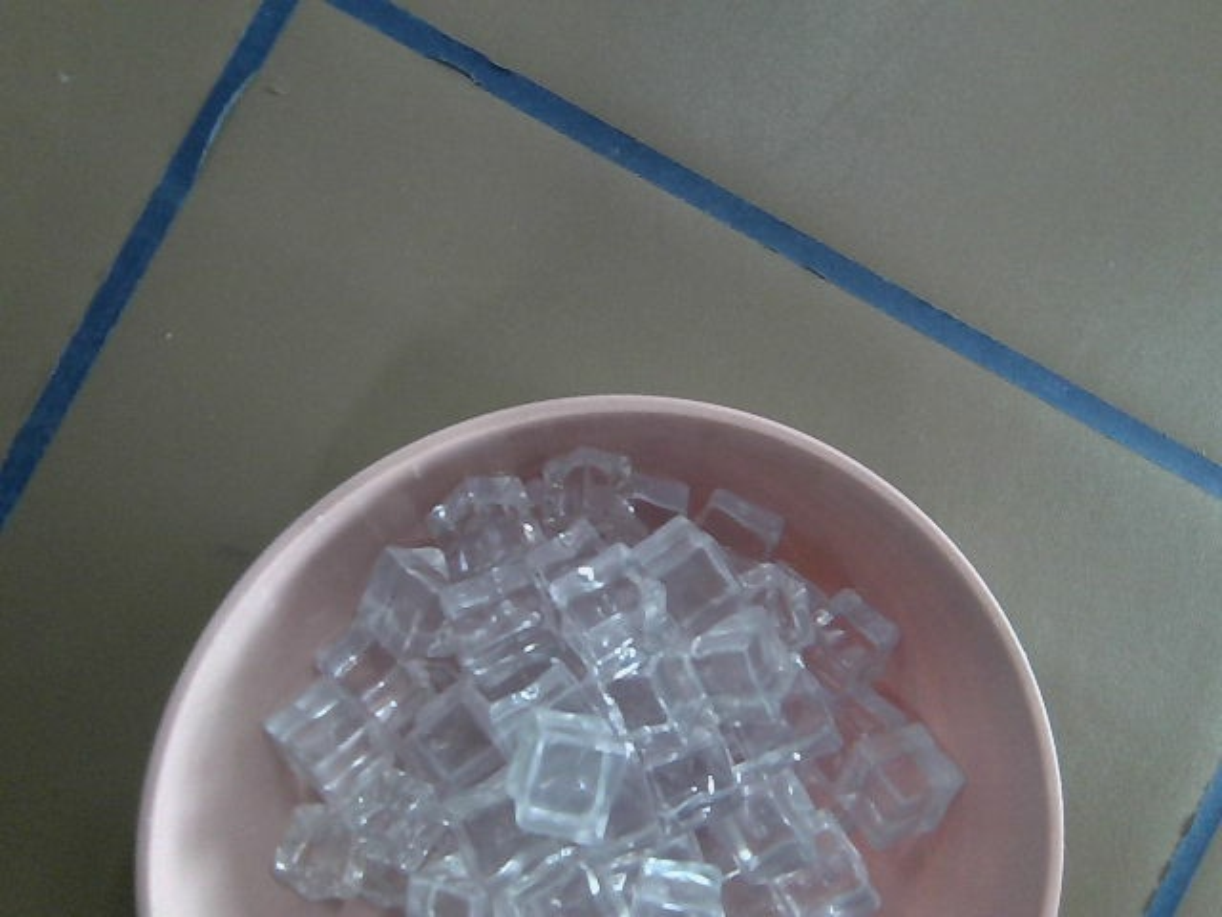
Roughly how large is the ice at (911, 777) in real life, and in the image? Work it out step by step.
True size ≈ 3.1 cm
Edge pixels: (842, 805), (952, 761)
Apparent size = √((952 - 842)² + (805 - 761)²) = 118 px
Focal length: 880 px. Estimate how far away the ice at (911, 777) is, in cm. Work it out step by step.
Depth = focal length × true size / apparent size = 880 × 3.1 / 118 = 23.1 cm
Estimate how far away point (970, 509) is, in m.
0.30
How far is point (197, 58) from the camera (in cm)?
27.8
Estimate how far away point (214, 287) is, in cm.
27.9
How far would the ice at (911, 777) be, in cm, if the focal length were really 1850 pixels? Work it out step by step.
Depth = focal length × true size / apparent size = 1850 × 3.1 / 118 = 48.6 cm
